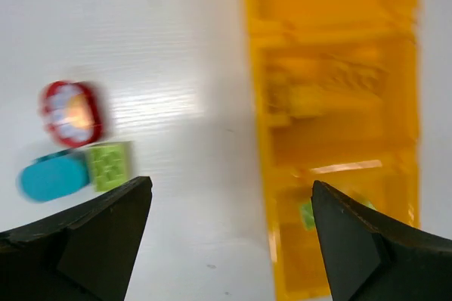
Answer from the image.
I need the approach-axis distance from the fingertips to the rectangular light green brick near (108, 162). Measure in cm. No need to be exact. Return JSON. Answer: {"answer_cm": 10}
Relative to my gripper, is the rectangular light green brick near (108, 162) on the left or the right? Return JSON. Answer: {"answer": "left"}
